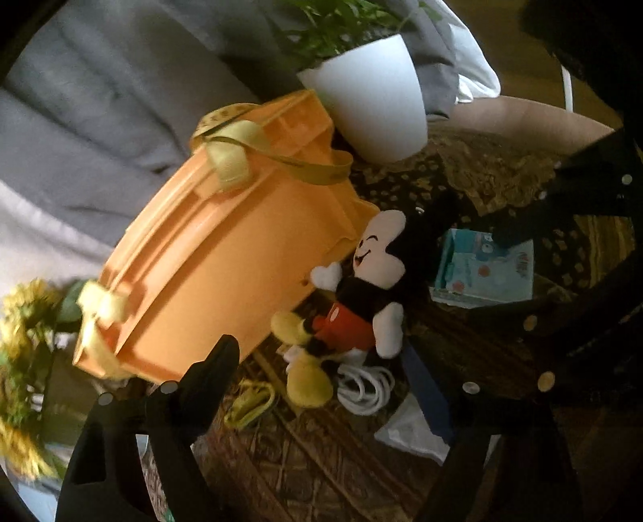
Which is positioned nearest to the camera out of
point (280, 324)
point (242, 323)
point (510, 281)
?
point (510, 281)

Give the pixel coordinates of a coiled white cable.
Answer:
(365, 389)

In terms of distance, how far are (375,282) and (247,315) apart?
0.390 feet

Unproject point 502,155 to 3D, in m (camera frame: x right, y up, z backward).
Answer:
(0.210, 0.134, -0.201)

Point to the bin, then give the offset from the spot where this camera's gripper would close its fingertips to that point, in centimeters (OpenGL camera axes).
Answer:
(225, 257), offset (-6.8, 4.6, -4.3)

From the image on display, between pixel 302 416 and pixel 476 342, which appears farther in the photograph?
pixel 302 416

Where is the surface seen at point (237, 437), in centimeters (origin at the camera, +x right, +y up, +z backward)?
(-7.3, -14.8, -17.8)

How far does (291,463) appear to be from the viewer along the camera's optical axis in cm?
14.5

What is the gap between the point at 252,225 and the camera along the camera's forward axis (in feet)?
0.570

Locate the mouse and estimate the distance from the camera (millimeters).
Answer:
(354, 297), 157 millimeters

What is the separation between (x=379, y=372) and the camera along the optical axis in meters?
0.149

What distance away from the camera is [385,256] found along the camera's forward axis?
0.480ft

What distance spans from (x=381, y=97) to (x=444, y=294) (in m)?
0.212

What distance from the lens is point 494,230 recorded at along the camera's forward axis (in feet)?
0.423

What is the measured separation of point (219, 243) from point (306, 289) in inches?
3.44

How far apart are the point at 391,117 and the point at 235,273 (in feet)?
0.772

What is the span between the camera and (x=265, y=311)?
8.71 inches

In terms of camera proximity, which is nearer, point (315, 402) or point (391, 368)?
point (315, 402)

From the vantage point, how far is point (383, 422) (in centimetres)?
13.7

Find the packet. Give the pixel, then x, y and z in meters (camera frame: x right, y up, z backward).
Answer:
(486,264), at (0.108, 0.005, -0.132)

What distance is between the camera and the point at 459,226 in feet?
0.622
